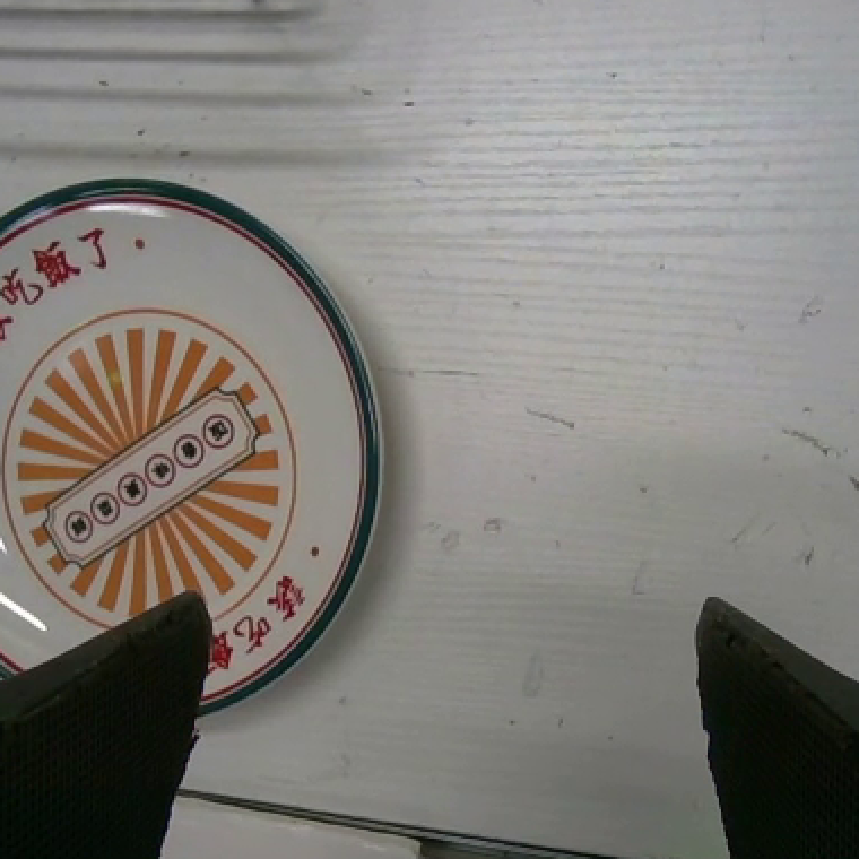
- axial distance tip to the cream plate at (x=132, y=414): 13.7 centimetres.
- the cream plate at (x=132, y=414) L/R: Left.
